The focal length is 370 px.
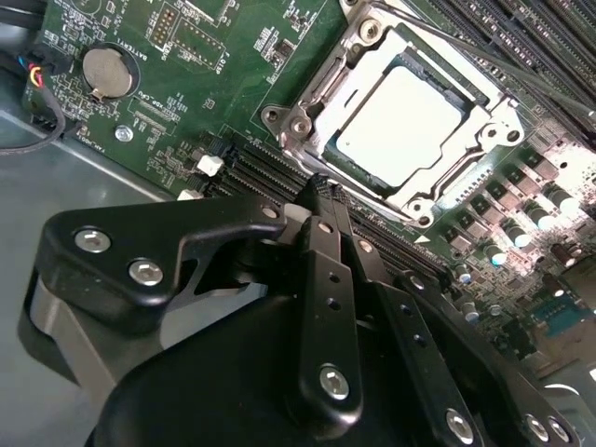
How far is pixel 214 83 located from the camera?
15.8 cm

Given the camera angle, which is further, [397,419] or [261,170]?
[261,170]

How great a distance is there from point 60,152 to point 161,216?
113 mm

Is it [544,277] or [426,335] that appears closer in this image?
[426,335]

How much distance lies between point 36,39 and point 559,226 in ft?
0.884

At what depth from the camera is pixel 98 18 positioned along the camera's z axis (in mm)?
145

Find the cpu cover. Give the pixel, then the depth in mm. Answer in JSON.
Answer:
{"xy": [328, 88], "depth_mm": 152}

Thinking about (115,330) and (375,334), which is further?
(375,334)

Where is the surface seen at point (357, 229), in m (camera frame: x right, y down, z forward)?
(0.032, 0.004, 0.193)

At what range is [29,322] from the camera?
0.076m

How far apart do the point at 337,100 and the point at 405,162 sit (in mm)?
42

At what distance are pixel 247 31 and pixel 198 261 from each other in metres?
0.102

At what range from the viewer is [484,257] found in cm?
20.4

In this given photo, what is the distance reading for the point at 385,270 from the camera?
0.387 ft

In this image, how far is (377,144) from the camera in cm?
16.2

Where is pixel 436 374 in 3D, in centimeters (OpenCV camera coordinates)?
(2.8, 3.1, 7.4)

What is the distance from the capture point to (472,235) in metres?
0.190

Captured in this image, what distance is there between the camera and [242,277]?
10.8 cm
